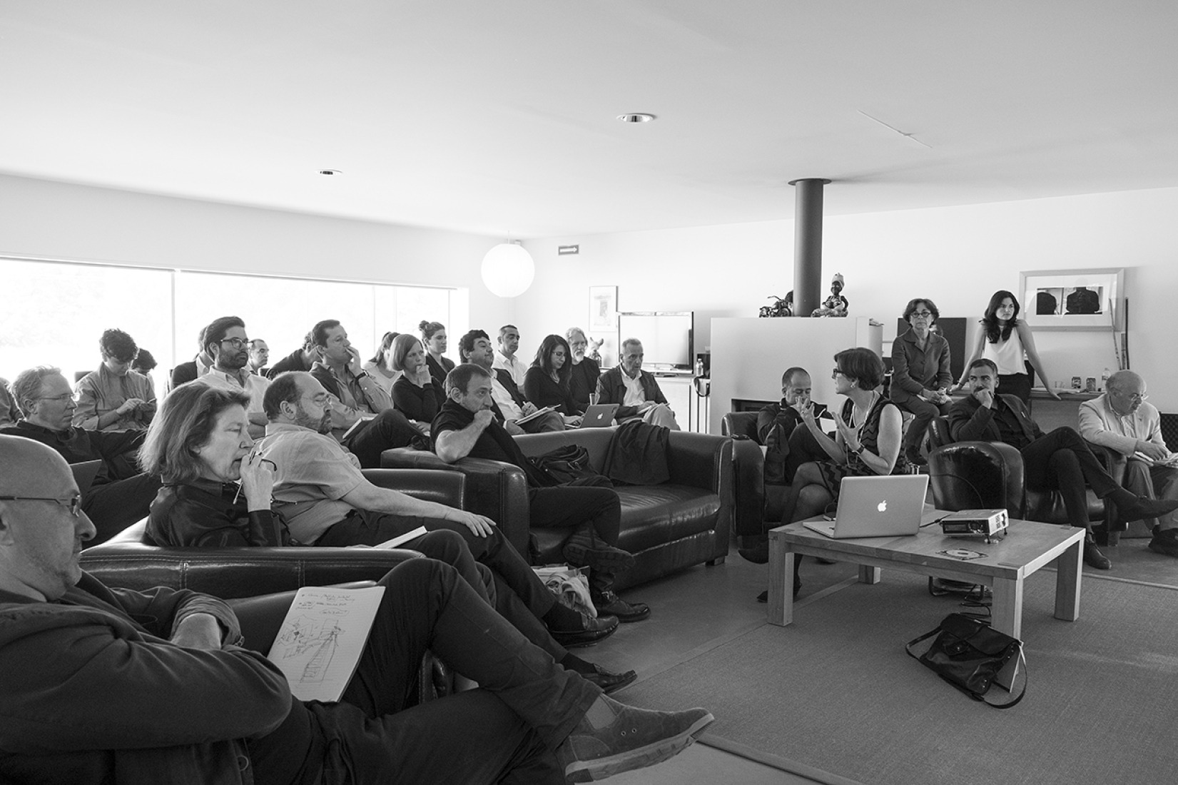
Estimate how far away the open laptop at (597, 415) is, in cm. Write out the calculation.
Edge pixels: (581, 427), (618, 406)
True size ≈ 28.1 cm
Size in pixels = √((618 - 581)² + (427 - 406)²) = 43 px
Focal length ≈ 920 px
Distance = focal length × true size / size in pixels = 920 × 28.1 / 43 = 601.2 cm
